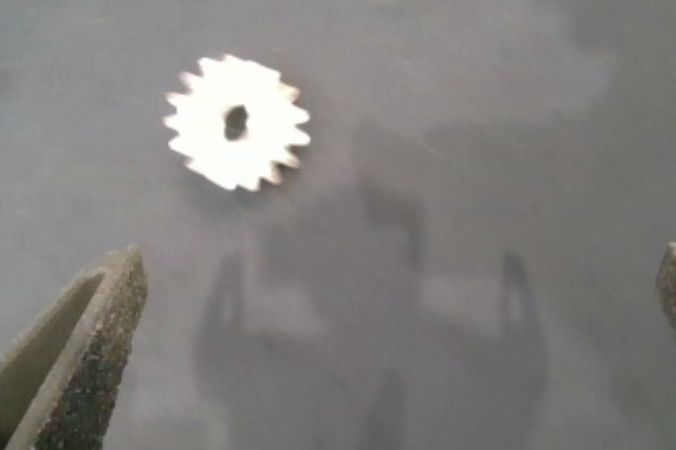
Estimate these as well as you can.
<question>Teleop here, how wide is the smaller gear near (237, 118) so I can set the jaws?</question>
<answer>Somewhere near 4.1 centimetres.</answer>
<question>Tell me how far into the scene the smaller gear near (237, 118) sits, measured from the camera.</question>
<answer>That's 22.5 centimetres.</answer>
